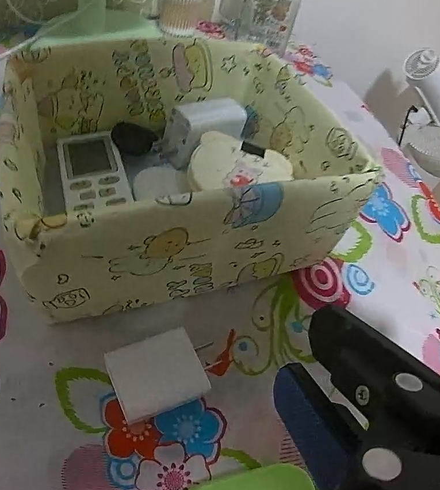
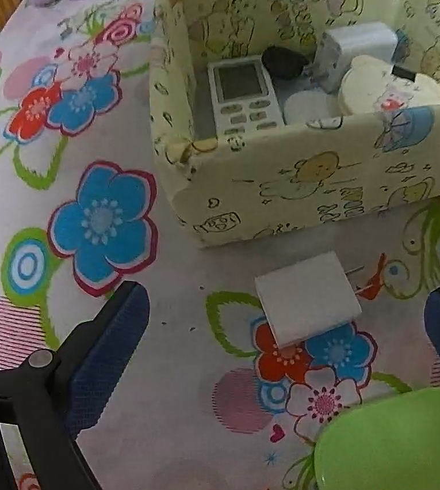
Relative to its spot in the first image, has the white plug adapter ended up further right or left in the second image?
right
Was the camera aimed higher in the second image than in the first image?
no
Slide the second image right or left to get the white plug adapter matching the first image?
left
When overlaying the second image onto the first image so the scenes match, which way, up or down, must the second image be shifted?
down
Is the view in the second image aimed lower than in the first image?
yes
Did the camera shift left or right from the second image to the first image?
right
